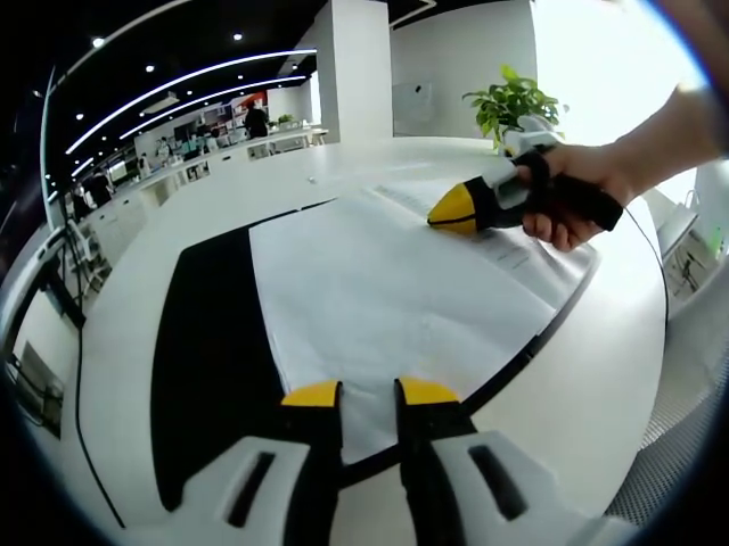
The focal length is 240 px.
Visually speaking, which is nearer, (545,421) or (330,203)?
(545,421)

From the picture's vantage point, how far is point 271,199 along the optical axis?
0.382 meters

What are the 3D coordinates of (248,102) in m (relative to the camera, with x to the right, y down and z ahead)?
(-3.229, -4.666, 4.730)

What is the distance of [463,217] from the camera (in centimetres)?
21.3

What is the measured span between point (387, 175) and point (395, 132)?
11.659 ft

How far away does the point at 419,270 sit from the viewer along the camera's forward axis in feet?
0.629

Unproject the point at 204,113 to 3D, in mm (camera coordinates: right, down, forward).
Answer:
(-3158, -3118, 3055)

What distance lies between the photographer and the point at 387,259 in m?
0.207

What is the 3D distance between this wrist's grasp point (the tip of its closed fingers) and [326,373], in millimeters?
30

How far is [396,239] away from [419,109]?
134.81 inches

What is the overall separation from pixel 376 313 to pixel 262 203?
12.55 inches

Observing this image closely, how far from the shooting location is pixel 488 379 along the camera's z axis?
0.115 metres

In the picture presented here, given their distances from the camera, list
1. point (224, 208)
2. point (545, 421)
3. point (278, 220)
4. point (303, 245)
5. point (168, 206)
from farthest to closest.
point (168, 206)
point (224, 208)
point (278, 220)
point (303, 245)
point (545, 421)

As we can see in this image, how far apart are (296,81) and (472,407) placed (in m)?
7.567

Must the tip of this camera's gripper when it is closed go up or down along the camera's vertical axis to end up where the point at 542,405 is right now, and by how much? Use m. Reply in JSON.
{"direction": "down", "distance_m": 0.020}

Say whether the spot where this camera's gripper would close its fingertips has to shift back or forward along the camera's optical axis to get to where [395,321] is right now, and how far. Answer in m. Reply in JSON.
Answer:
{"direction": "forward", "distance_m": 0.039}

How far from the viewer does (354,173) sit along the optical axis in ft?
1.551

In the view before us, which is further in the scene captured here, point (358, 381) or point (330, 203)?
point (330, 203)

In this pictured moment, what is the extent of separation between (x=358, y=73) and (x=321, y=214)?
9.352 feet

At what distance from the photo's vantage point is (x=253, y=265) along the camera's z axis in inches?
8.77

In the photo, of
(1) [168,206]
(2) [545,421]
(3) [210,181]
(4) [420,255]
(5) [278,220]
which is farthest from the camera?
(3) [210,181]

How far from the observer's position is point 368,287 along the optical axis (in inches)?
7.19

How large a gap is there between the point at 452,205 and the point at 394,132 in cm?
382.0

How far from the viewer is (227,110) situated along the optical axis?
332.9 cm

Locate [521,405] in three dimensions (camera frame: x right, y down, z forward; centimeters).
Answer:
(8.8, 7.6, 10.1)

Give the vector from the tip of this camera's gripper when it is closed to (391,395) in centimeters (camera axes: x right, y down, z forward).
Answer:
(0.9, 0.6, 0.0)

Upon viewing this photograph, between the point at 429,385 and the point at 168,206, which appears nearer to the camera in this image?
the point at 429,385
